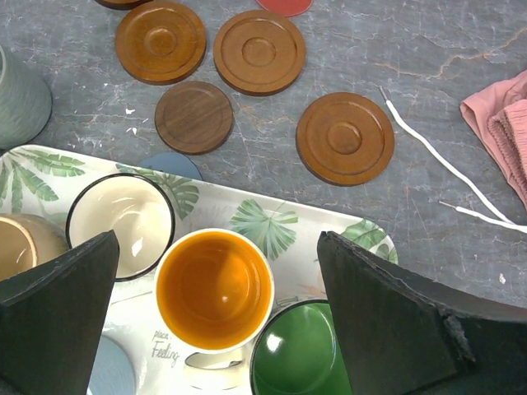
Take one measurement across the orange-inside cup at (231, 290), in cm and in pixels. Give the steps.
True span ~ 8.5 cm
Edges: (156, 290), (273, 290)
Span in pixels = 273 - 156 = 117 px
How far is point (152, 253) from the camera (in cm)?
29.8
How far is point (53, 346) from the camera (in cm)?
9.2
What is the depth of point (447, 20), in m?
0.438
